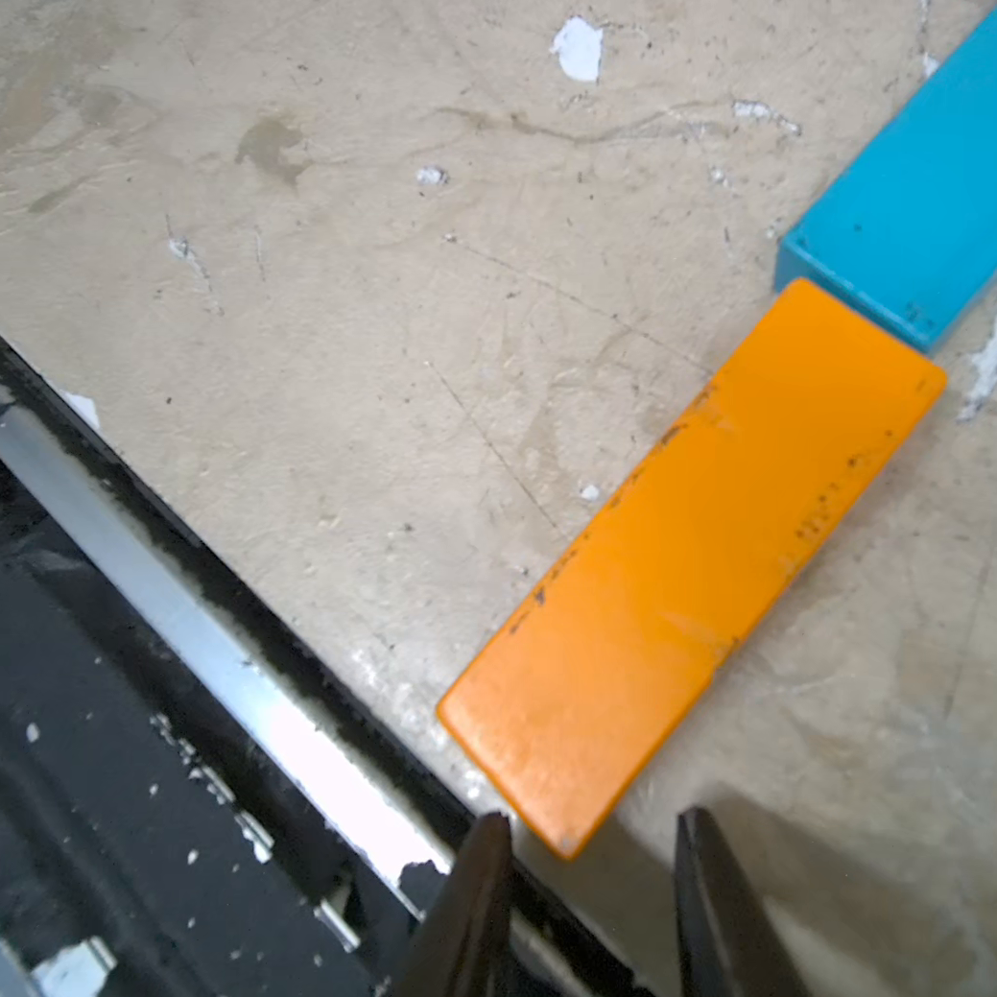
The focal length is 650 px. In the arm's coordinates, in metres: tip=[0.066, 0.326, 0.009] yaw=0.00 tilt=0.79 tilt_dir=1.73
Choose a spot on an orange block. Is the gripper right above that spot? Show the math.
Orange block: pixel (691, 563)
Going straight down, the gripper lands at: (591, 851)
Gap right in the image ≈ 0.017 m
Gap up in the image ≈ 0.037 m
Image right, in the arm's axes = (cos(yaw), sin(yaw)) = (cos(0.00), sin(0.00)) = (1.000, 0.000)
Image up, in the arm's axes = (-sin(yaw), cos(yaw)) = (0.000, 1.000)
Move = gap right × image right + gap up × image up = 0.017 × (1.000, 0.000) + 0.037 × (0.000, 1.000) = (0.017, 0.037) m
Target = tip + move = (0.066, 0.326) + (0.017, 0.037) = (0.083, 0.363) m
Length of the move = √(0.017² + 0.037²) = 0.041 m
Lined up (within 0.02 m)? 0.041 ≥ 0.02, so no
